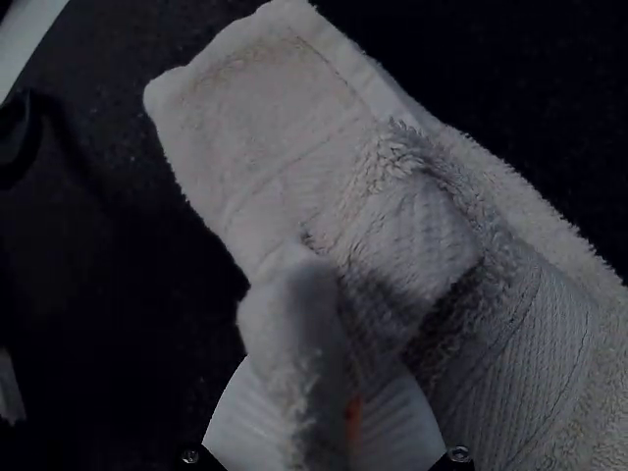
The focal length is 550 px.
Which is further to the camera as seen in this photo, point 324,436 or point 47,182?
point 47,182

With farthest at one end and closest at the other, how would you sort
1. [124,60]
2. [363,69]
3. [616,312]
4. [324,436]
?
[124,60] > [363,69] > [616,312] > [324,436]

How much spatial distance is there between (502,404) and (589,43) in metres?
0.120

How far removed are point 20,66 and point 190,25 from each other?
0.267 metres

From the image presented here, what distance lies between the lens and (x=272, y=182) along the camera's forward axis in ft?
0.512

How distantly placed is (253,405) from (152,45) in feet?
0.775

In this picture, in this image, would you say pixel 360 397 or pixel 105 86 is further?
pixel 105 86

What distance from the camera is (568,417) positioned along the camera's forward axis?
12.2 centimetres

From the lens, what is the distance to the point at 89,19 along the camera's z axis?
1.098 ft

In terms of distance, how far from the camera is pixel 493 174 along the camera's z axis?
15.9 centimetres

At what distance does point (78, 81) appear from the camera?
0.319 m

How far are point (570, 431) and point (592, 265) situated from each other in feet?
0.160

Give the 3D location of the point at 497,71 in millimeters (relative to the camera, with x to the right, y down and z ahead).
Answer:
(60, -59, 167)

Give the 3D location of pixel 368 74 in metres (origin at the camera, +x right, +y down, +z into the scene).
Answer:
(0.014, -0.051, 0.155)

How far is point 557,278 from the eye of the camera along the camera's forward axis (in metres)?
0.131

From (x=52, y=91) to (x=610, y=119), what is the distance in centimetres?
36.0

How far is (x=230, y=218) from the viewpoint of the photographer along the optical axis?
0.521 ft

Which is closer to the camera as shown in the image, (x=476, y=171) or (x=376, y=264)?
(x=376, y=264)

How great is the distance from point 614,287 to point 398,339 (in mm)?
70

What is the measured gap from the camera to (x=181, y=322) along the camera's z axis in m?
0.225

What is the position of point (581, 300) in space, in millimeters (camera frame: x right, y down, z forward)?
(70, 15, 129)

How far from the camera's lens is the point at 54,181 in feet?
1.018

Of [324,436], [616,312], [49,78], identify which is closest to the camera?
[324,436]
